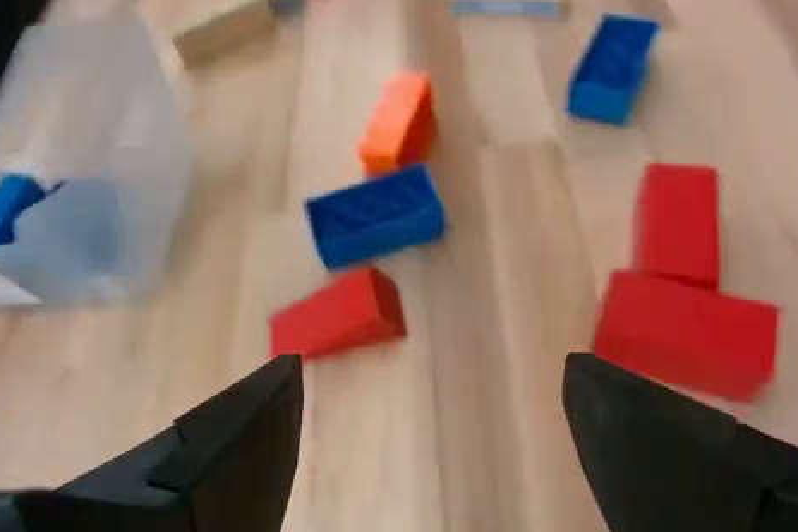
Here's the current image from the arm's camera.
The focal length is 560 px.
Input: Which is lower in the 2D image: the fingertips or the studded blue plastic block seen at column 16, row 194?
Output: The fingertips
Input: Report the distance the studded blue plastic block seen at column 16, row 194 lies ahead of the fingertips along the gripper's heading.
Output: About 0.197 m
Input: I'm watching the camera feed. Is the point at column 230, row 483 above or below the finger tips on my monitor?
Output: Below
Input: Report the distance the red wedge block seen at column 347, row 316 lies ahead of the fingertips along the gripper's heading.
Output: About 0.129 m
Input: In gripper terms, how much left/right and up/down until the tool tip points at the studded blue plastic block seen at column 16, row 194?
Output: 0.206 m left / 0.000 m up
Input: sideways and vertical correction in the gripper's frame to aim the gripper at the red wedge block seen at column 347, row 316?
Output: 0.025 m left / 0.041 m down
